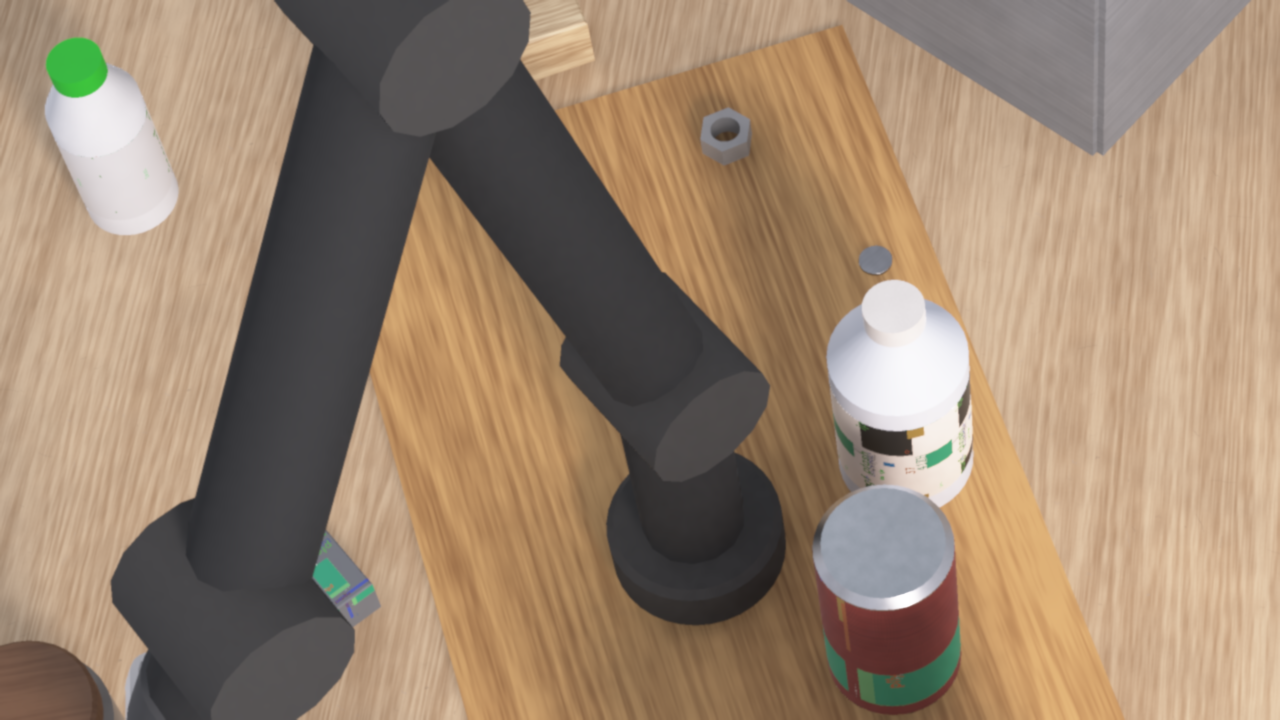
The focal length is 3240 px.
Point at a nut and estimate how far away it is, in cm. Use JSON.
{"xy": [722, 125], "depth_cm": 177.8}
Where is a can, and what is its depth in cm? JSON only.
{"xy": [888, 599], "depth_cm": 148.7}
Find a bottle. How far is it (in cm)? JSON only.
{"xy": [108, 140], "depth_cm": 172.2}
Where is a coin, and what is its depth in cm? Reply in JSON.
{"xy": [875, 260], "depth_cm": 172.7}
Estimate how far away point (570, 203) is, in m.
1.304
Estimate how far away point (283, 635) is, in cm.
123.5
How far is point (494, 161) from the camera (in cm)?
125.1
